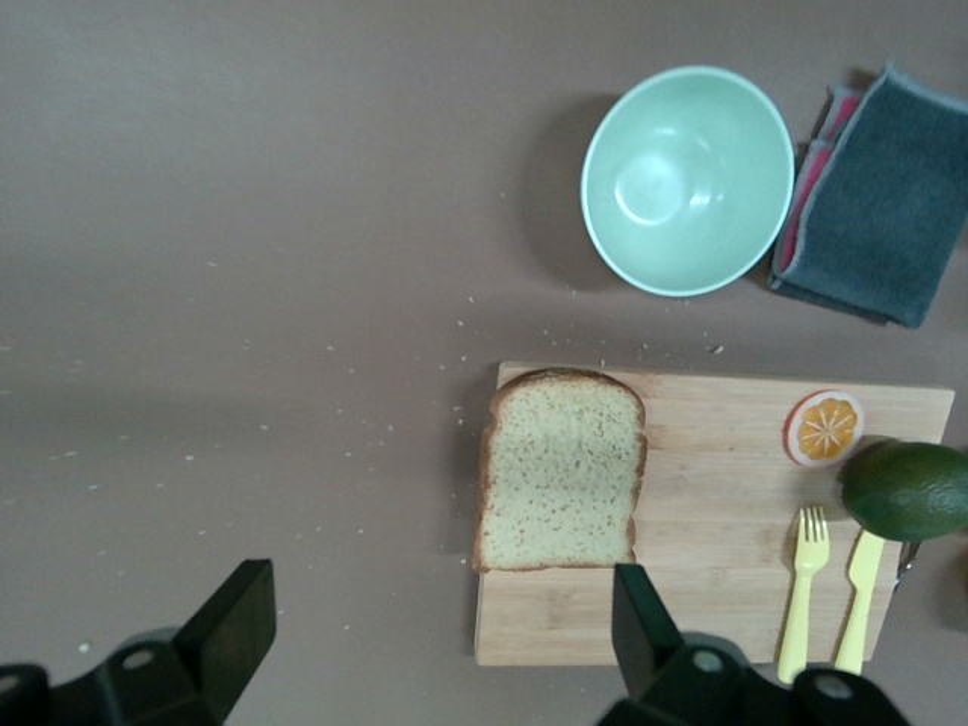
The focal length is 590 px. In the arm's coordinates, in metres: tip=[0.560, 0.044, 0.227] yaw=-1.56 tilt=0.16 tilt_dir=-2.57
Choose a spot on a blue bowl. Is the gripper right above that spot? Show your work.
Blue bowl: pixel (687, 174)
Going straight down, the gripper lands at: (436, 368)
Error right in the picture ≈ 0.155 m
Error up in the picture ≈ 0.120 m
Picture right, in the arm's axes = (cos(yaw), sin(yaw)) = (cos(-1.56), sin(-1.56)) = (0.011, -1.000)
Picture up, in the arm's axes = (-sin(yaw), cos(yaw)) = (1.000, 0.011)
Move = error right × picture right + error up × picture up = 0.155 × (0.011, -1.000) + 0.120 × (1.000, 0.011) = (0.122, -0.154) m
Target = tip + move = (0.560, 0.044) + (0.122, -0.154) = (0.682, -0.110) m
Distance to move = √(0.122² + (-0.154)²) = 0.196 m
Lined up (within 0.02 m)? 0.196 ≥ 0.02, so no
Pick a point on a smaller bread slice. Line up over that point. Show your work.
Smaller bread slice: pixel (563, 446)
Going straight down, the gripper lands at: (436, 368)
Error right in the picture ≈ 0.080 m
Error up in the picture ≈ -0.048 m
Picture right, in the arm's axes = (cos(yaw), sin(yaw)) = (cos(-1.56), sin(-1.56)) = (0.011, -1.000)
Picture up, in the arm's axes = (-sin(yaw), cos(yaw)) = (1.000, 0.011)
Move = error right × picture right + error up × picture up = 0.080 × (0.011, -1.000) + (-0.048) × (1.000, 0.011) = (-0.047, -0.081) m
Target = tip + move = (0.560, 0.044) + (-0.047, -0.081) = (0.513, -0.037) m
Distance to move = √((-0.047)² + (-0.081)²) = 0.094 m
Lined up before moving (within 0.02 m)? 0.094 ≥ 0.02, so no
